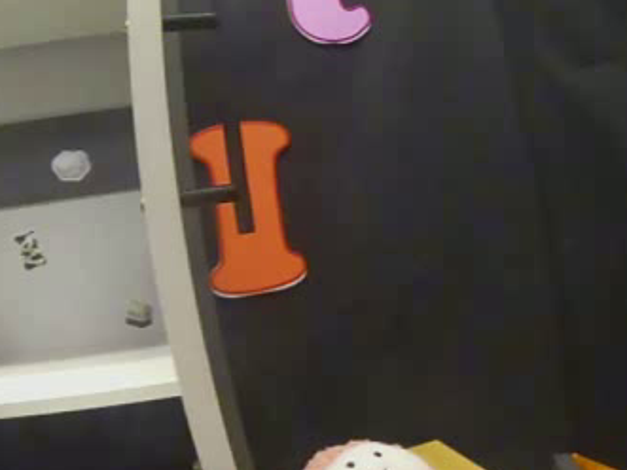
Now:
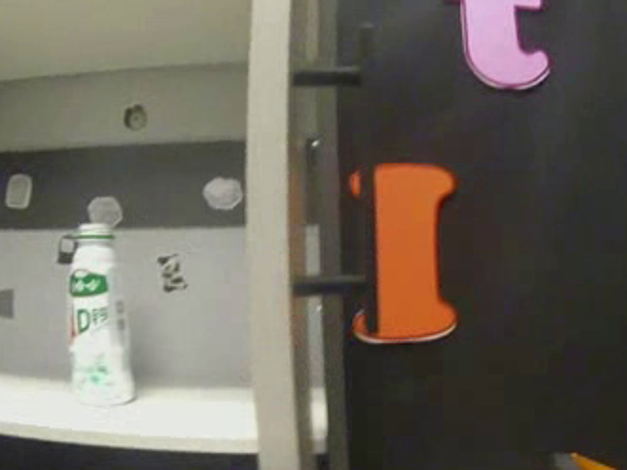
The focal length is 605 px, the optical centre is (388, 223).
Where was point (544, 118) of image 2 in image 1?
[368, 70]
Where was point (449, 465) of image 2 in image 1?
[322, 400]
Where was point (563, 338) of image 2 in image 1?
[409, 275]
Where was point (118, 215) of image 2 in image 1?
out of view
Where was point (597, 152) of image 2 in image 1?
[420, 99]
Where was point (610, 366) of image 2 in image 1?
[458, 297]
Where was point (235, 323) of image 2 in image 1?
[100, 291]
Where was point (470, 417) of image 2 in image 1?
[335, 360]
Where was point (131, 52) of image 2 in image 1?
out of view
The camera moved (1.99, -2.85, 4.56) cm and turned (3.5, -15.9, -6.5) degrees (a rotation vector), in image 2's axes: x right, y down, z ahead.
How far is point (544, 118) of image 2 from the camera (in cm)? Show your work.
In image 1: (368, 70)
Lens distortion: too large to triangulate
Depth by eye ≈ 95.0 cm
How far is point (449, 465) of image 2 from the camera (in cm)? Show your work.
In image 1: (322, 400)
Lens distortion: too large to triangulate
Depth by eye ≈ 93.5 cm
